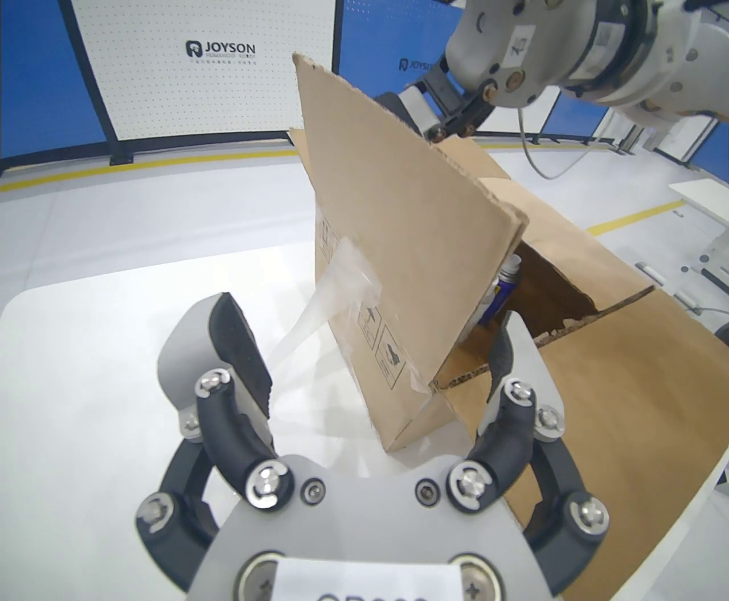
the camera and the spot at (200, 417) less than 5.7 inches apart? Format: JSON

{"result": true}

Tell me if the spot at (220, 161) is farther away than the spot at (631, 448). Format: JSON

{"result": true}

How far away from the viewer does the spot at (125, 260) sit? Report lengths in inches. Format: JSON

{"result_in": 43.9}

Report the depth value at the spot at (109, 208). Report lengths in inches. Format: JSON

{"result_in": 52.4}

